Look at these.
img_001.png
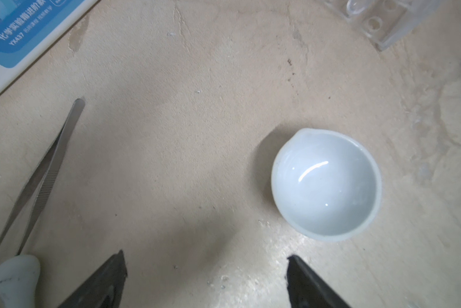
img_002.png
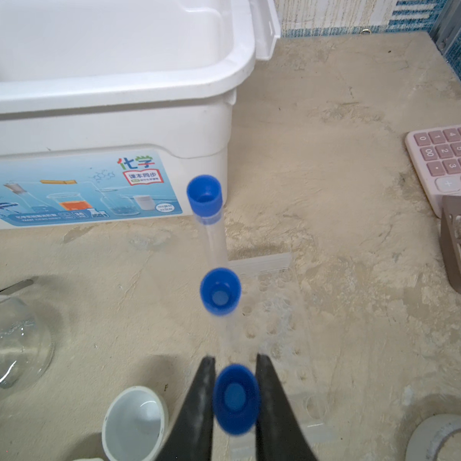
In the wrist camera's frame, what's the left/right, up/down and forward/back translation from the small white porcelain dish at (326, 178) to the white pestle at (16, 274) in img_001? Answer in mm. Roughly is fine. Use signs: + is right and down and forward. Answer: [-215, 64, 2]
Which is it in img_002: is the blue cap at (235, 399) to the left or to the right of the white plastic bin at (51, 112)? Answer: right
